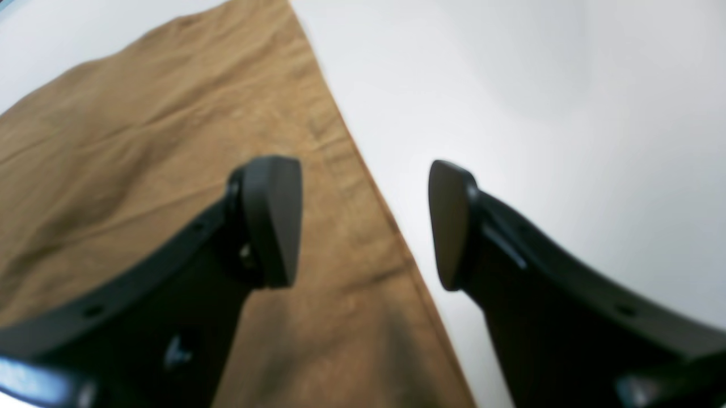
Based on this photo, what's the distance between the spot at pixel (346, 267) and the spot at pixel (183, 379)? [inches]
Answer:
4.5 in
Is the spot at pixel (431, 124) nearer to the point the photo was taken from than the spot at pixel (346, 267)?
Answer:
No
Camera-to-spot at pixel (445, 310) range? [inches]
Answer:
6.3 in
Determine whether the spot at pixel (408, 331) is positioned farther from the camera than the spot at pixel (633, 89).
Answer:
No
